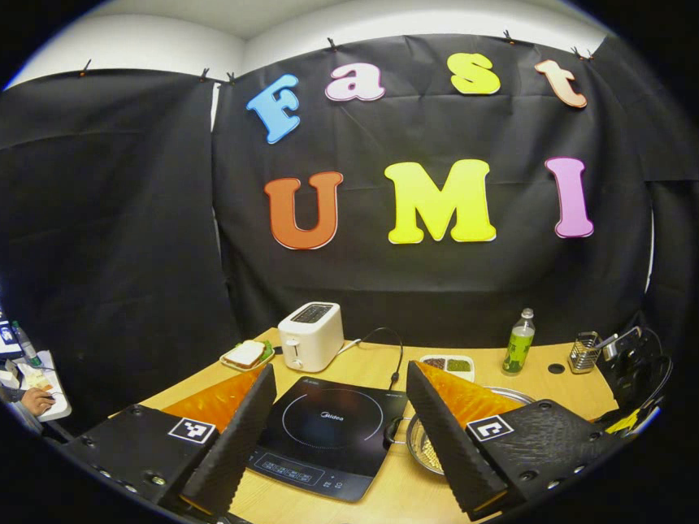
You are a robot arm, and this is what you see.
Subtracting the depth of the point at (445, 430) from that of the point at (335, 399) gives 38.0 cm.
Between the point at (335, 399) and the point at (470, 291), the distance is 52.1 cm.
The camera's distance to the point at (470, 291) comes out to 72.4 cm.
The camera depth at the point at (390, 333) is 81.8 cm.
